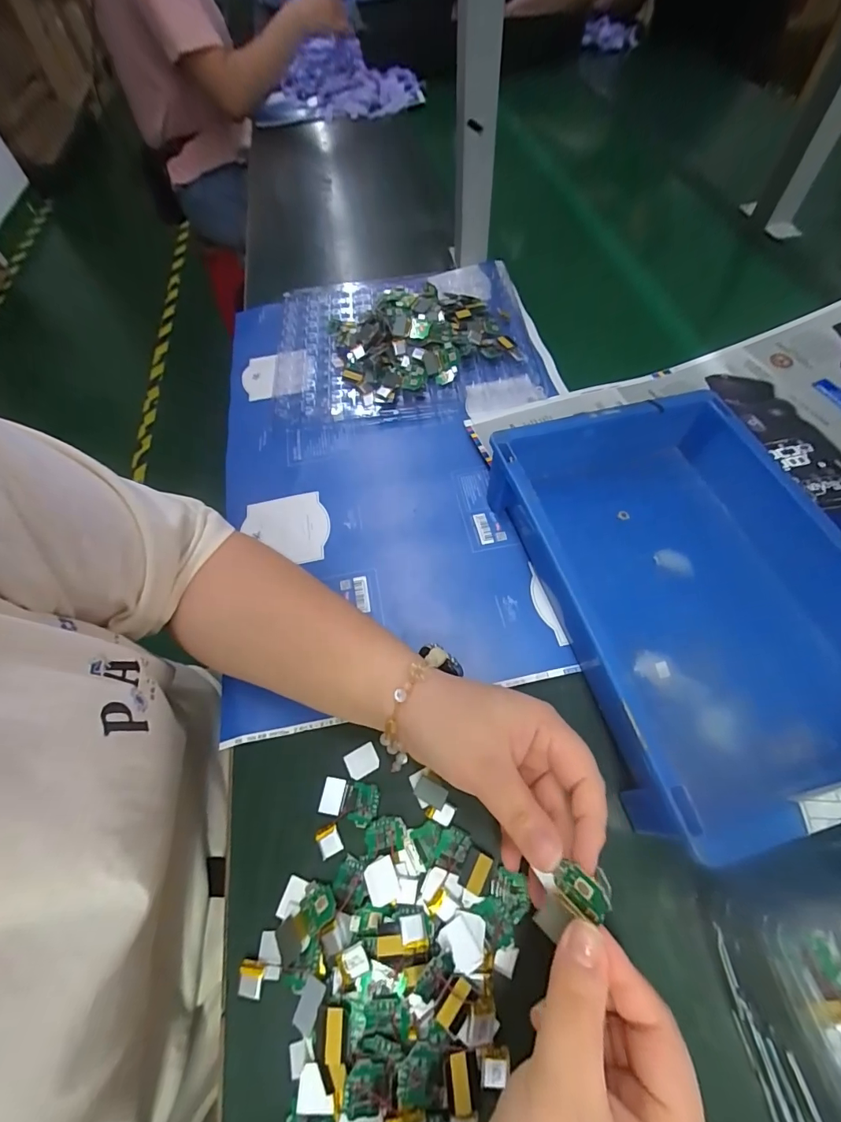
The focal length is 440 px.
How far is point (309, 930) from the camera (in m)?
0.257
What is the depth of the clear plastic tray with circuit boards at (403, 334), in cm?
50.1
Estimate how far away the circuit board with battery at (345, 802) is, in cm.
29.4
